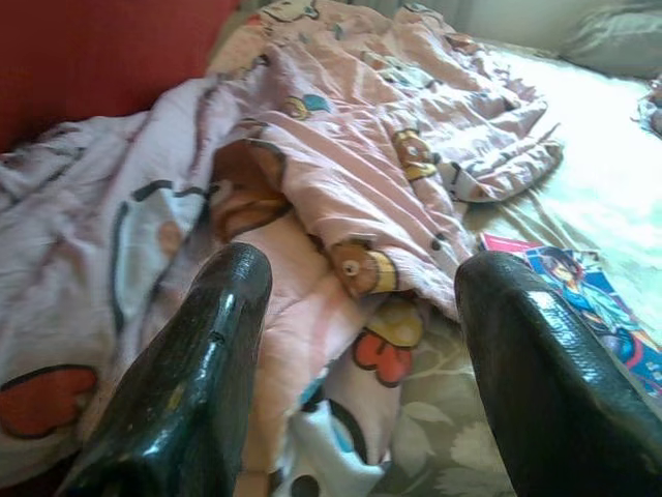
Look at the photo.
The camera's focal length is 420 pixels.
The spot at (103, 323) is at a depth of 290 millimetres.
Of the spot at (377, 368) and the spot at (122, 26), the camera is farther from the spot at (122, 26).
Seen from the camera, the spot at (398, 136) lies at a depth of 497 millimetres.
